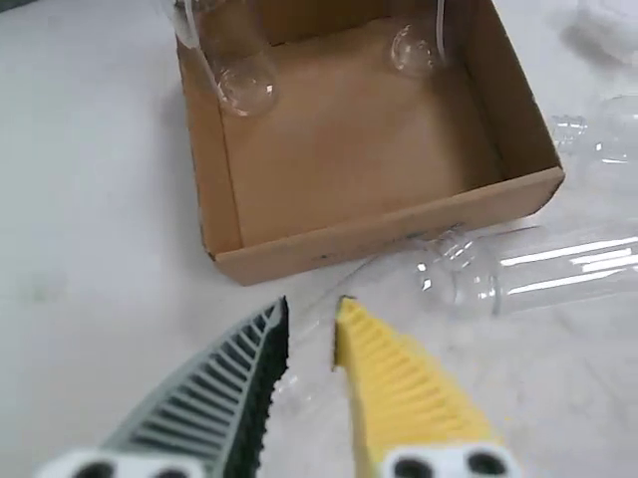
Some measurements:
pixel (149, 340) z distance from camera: 274 mm
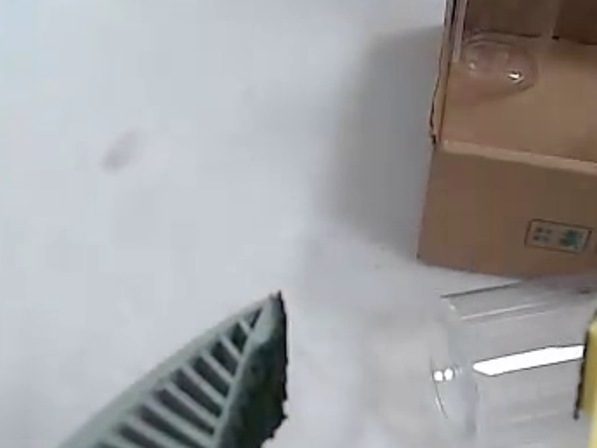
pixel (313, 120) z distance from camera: 356 mm
